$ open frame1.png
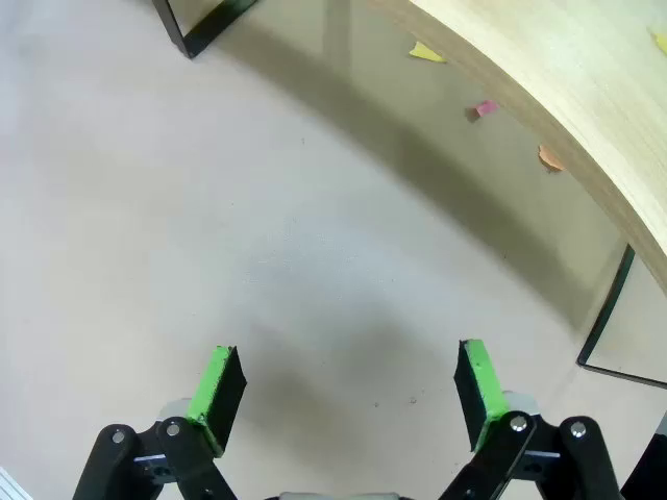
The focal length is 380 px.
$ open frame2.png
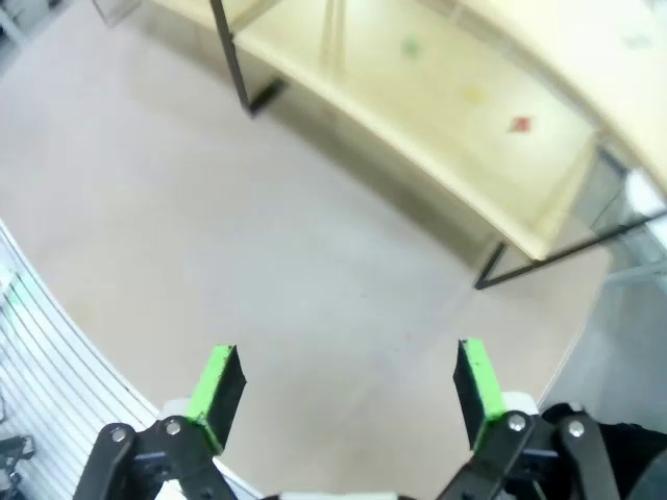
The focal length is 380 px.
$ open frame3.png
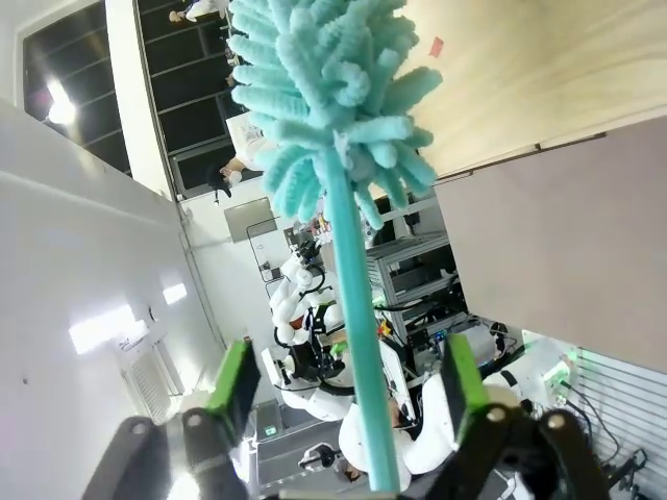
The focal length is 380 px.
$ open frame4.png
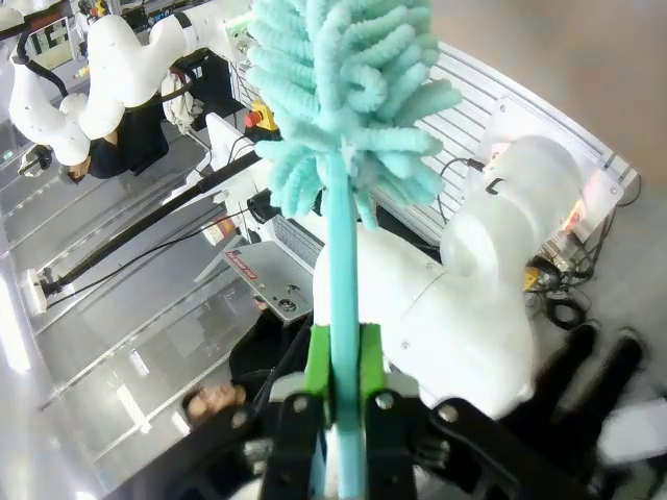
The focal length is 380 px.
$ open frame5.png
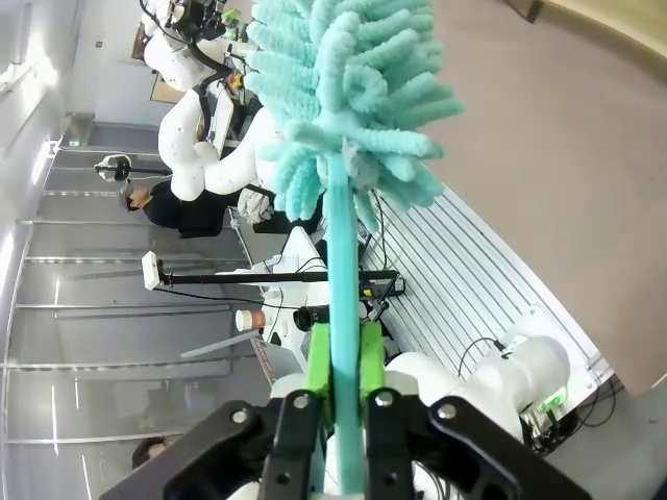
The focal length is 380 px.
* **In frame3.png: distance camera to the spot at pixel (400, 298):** 91 in
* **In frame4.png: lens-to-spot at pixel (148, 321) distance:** 114 in
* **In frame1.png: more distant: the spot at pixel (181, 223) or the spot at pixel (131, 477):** The spot at pixel (181, 223)
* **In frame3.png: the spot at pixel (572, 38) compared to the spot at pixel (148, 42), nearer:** The spot at pixel (572, 38)
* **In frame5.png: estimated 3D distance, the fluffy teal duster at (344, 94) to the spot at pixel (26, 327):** 136 in
